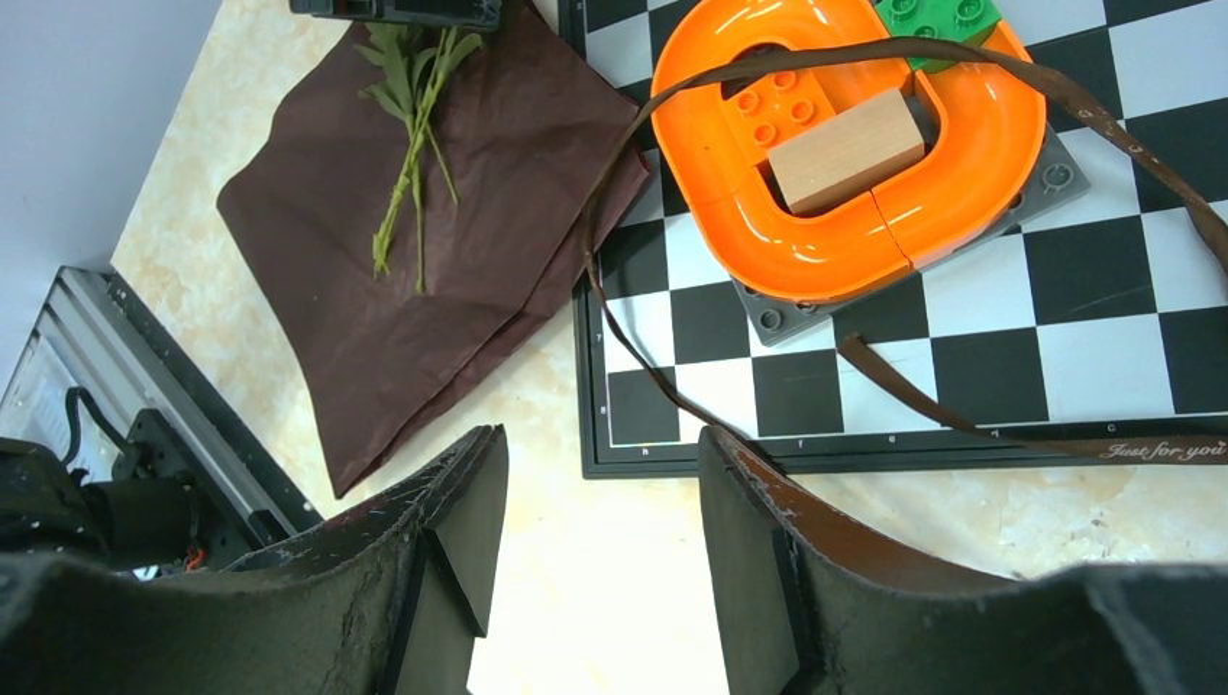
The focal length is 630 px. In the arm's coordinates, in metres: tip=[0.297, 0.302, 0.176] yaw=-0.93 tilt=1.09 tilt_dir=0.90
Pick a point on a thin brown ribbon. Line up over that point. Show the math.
Thin brown ribbon: pixel (1191, 448)
Where the gripper would land: (744, 444)
Error right in the image ≈ 0.150 m
Error up in the image ≈ -0.002 m
Image right, in the arm's axes = (cos(yaw), sin(yaw)) = (cos(-0.93), sin(-0.93)) = (0.598, -0.802)
Image up, in the arm's axes = (-sin(yaw), cos(yaw)) = (0.802, 0.598)
Move = error right × image right + error up × image up = 0.150 × (0.598, -0.802) + (-0.002) × (0.802, 0.598) = (0.088, -0.121) m
New position = tip + move = (0.297, 0.302) + (0.088, -0.121) = (0.385, 0.181) m
Distance to move = √(0.088² + (-0.121)²) = 0.150 m
Lined up already (within 0.02 m)? 0.150 ≥ 0.02, so no
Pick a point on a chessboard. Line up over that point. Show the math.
Chessboard: pixel (1054, 332)
Where the gripper would land: (744, 444)
Error right in the image ≈ 0.118 m
Error up in the image ≈ 0.039 m
Image right, in the arm's axes = (cos(yaw), sin(yaw)) = (cos(-0.93), sin(-0.93)) = (0.598, -0.802)
Image up, in the arm's axes = (-sin(yaw), cos(yaw)) = (0.802, 0.598)
Move = error right × image right + error up × image up = 0.118 × (0.598, -0.802) + 0.039 × (0.802, 0.598) = (0.102, -0.071) m
New position = tip + move = (0.297, 0.302) + (0.102, -0.071) = (0.399, 0.231) m
Distance to move = √(0.102² + (-0.071)²) = 0.124 m
Lined up already (within 0.02 m)? 0.124 ≥ 0.02, so no
